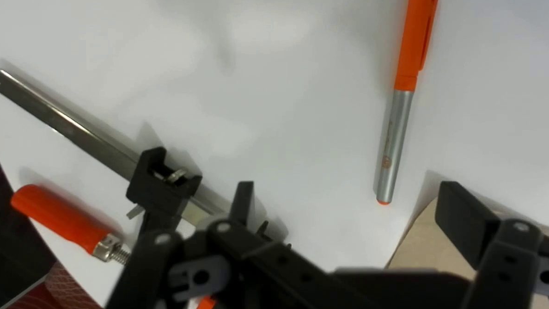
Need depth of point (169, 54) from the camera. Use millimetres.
226 mm
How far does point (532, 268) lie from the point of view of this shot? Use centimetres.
8.6 cm
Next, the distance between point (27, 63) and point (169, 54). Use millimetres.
111 mm
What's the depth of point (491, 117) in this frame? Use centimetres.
19.6 cm
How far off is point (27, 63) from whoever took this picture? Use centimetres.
24.8 cm
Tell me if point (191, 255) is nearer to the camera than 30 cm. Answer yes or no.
Yes
